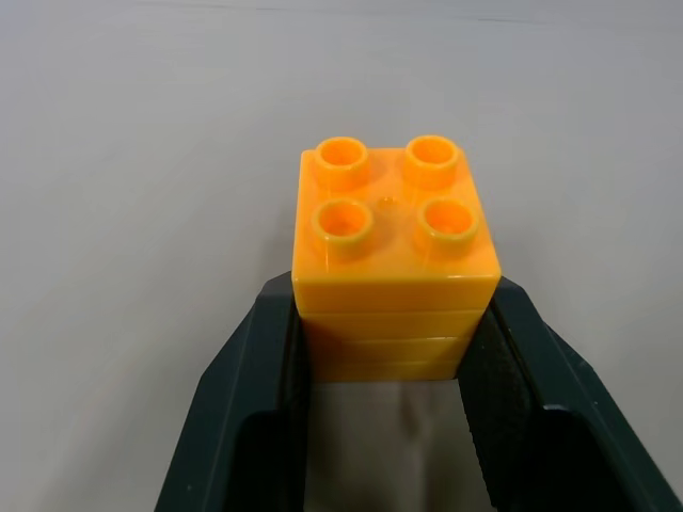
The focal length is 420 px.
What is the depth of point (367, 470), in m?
0.079
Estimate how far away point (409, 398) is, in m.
0.085
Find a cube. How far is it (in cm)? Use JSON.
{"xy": [393, 256], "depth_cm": 6.6}
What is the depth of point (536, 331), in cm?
6.6
